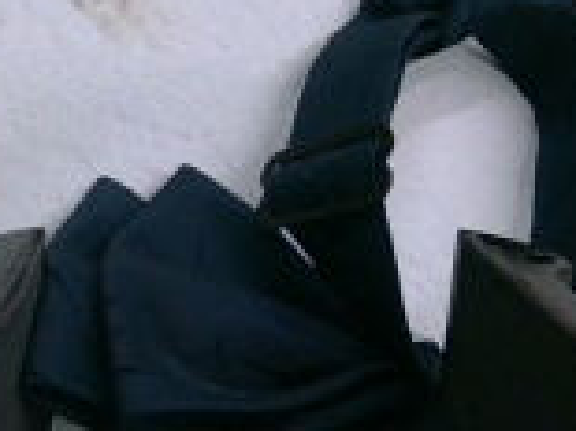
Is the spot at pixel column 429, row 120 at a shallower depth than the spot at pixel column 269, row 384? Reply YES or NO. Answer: NO.
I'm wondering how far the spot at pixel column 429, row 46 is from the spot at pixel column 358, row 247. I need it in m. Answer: 0.064 meters.
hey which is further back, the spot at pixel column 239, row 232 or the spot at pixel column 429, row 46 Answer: The spot at pixel column 429, row 46.
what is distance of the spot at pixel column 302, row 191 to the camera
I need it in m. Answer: 0.117 meters.
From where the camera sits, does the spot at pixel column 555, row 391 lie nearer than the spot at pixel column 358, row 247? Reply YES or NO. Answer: YES.
